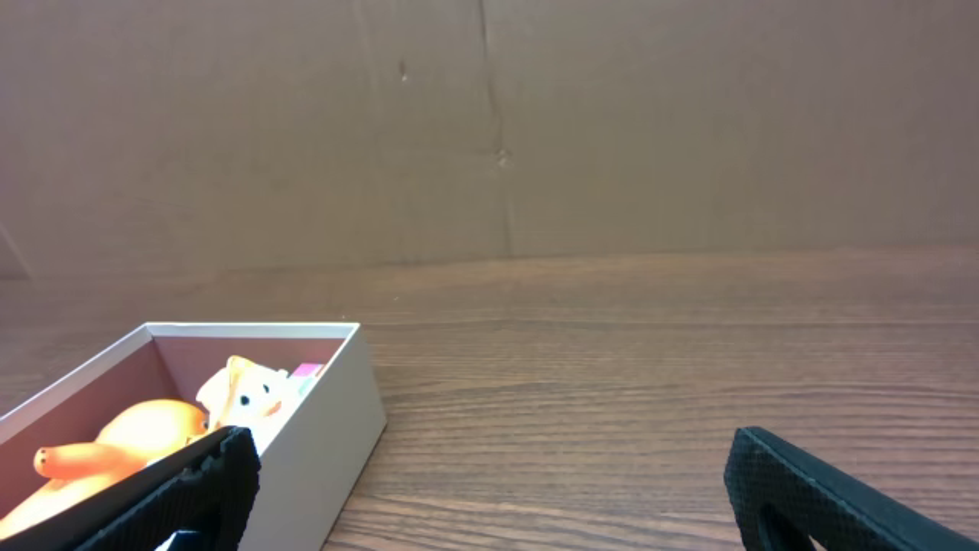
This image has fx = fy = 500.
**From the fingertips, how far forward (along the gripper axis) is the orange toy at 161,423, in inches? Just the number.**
7.3

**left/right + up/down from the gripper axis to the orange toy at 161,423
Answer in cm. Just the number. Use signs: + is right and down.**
[-21.8, 15.6]

